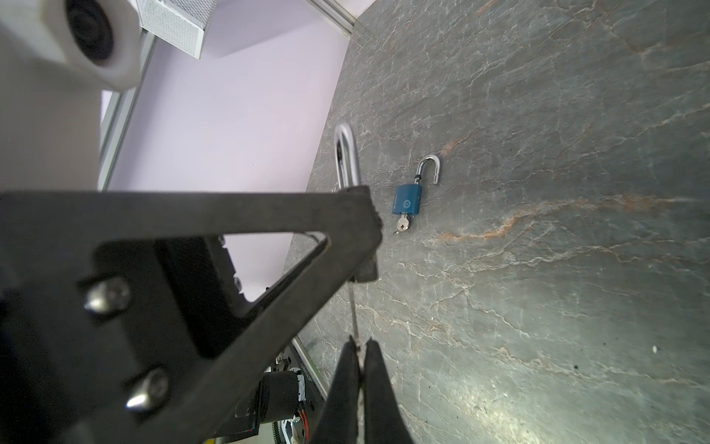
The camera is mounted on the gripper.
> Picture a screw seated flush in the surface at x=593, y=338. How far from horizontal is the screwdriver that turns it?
90°
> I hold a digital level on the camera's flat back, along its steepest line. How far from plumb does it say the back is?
33°
